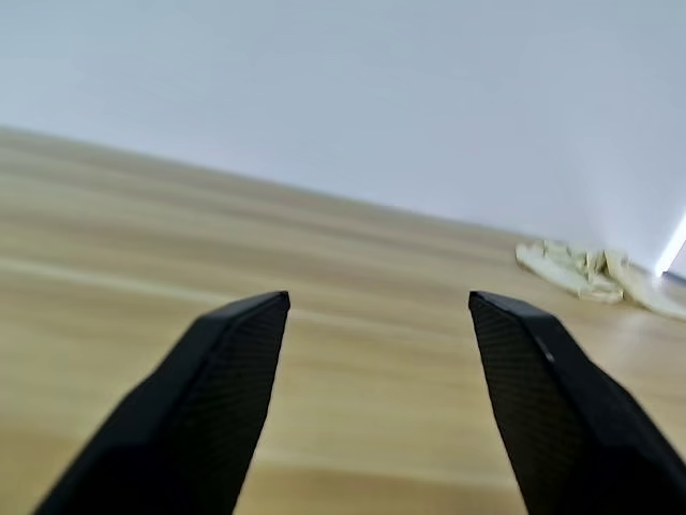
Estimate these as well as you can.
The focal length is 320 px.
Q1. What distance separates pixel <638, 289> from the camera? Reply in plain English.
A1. The distance from the camera to pixel <638, 289> is 507 millimeters.

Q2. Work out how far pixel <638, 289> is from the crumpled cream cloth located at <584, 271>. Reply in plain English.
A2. The distance separating pixel <638, 289> and the crumpled cream cloth located at <584, 271> is roughly 93 millimeters.

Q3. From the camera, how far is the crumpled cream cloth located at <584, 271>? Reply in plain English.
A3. The distance from the camera to the crumpled cream cloth located at <584, 271> comes out to 502 millimeters.

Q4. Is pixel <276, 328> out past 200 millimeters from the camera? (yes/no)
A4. No

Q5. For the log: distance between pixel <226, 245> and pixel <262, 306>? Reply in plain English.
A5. The direct distance between pixel <226, 245> and pixel <262, 306> works out to 297 millimeters.

